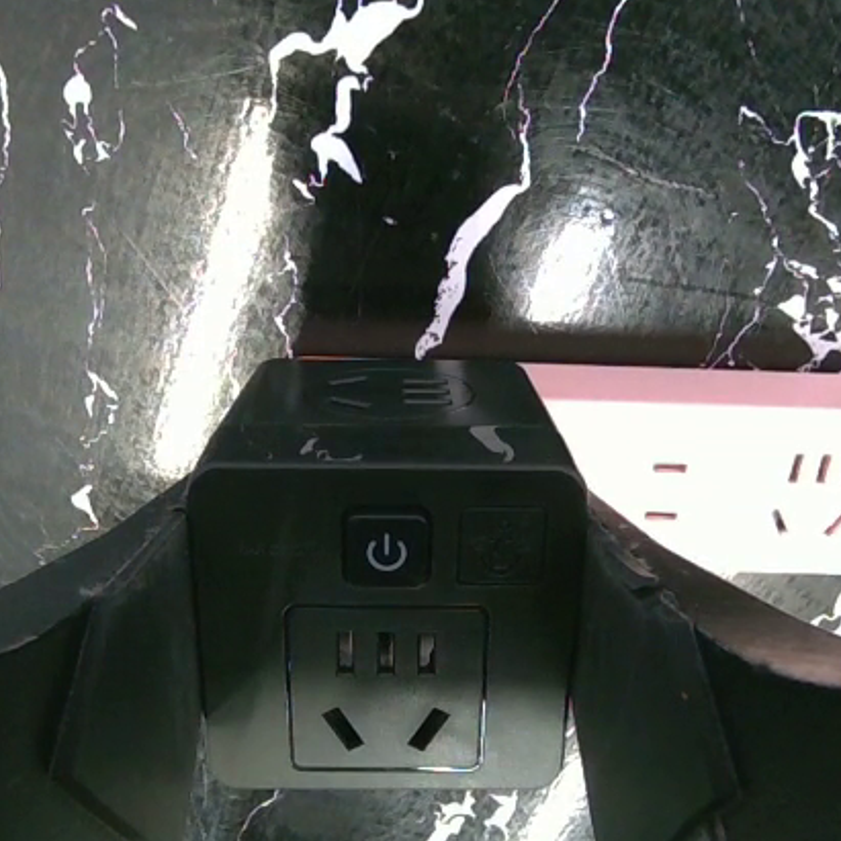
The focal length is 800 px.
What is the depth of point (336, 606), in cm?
12.0
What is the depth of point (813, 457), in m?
0.172
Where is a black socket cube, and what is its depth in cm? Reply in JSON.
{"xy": [389, 508], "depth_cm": 11.5}
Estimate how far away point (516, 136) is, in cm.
17.6
